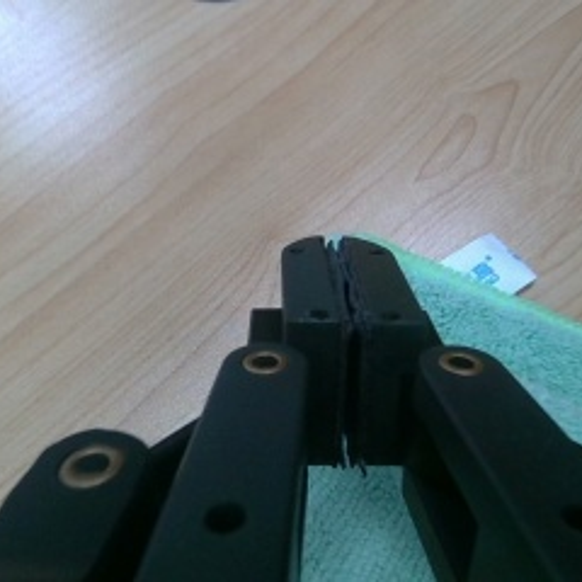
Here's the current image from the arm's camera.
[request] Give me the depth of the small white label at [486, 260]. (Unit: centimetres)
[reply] 16.1cm.
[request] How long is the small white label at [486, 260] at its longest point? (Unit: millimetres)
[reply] 23mm.
